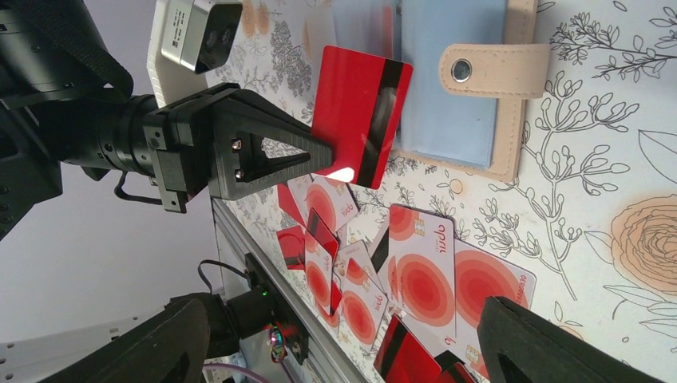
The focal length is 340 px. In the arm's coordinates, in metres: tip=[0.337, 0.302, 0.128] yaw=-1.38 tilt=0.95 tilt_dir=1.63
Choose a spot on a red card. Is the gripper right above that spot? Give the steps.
Red card: at (362, 87)
Spot straight below the gripper: (556, 215)
Offset right in the picture ≈ -0.103 m
Offset up in the picture ≈ 0.056 m
Picture right, in the arm's axes = (cos(yaw), sin(yaw)) = (cos(-1.38), sin(-1.38)) = (0.190, -0.982)
Picture up, in the arm's axes = (-sin(yaw), cos(yaw)) = (0.982, 0.190)
Move = offset right × picture right + offset up × picture up = -0.103 × (0.190, -0.982) + 0.056 × (0.982, 0.190) = (0.035, 0.112) m
Target = tip + move = (0.337, 0.302) + (0.035, 0.112) = (0.372, 0.414) m
Distance to move = √(0.035² + 0.112²) = 0.117 m
Lined up (within 0.02 m)? 0.117 ≥ 0.02, so no
